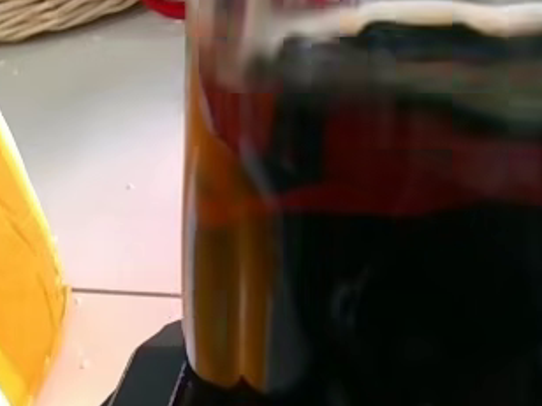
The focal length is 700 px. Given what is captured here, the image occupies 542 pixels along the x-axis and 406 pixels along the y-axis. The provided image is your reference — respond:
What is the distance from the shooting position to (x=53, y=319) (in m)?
0.22

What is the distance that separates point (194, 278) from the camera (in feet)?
0.21

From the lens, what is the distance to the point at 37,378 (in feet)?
0.67

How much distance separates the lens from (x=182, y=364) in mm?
71

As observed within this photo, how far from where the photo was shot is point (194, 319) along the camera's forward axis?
0.209 feet

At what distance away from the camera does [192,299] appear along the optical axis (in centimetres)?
6.4
